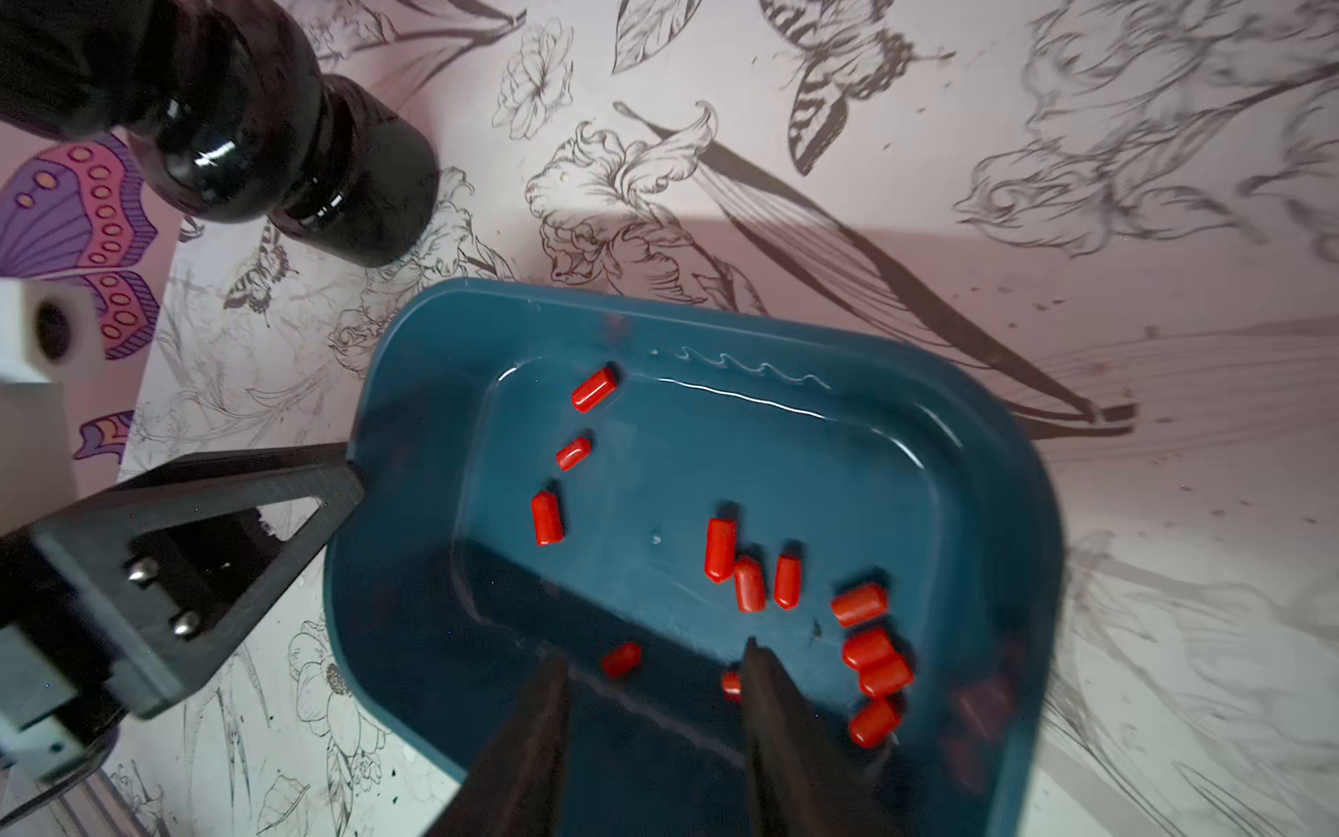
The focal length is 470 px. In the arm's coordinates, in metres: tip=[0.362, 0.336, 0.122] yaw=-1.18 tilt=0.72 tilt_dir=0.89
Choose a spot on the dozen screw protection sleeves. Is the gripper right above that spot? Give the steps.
Dozen screw protection sleeves: pixel (750, 583)
Where the gripper would land: (758, 587)
Error right in the picture ≈ -0.002 m
Error up in the picture ≈ 0.002 m
Picture right, in the arm's axes = (cos(yaw), sin(yaw)) = (cos(-1.18), sin(-1.18)) = (0.381, -0.925)
Picture up, in the arm's axes = (-sin(yaw), cos(yaw)) = (0.925, 0.381)
Move = error right × picture right + error up × picture up = -0.002 × (0.381, -0.925) + 0.002 × (0.925, 0.381) = (0.001, 0.003) m
Target = tip + move = (0.362, 0.336) + (0.001, 0.003) = (0.363, 0.339) m
Distance to move = √(0.001² + 0.003²) = 0.003 m
Lined up (within 0.02 m)? 0.003 < 0.02, so yes
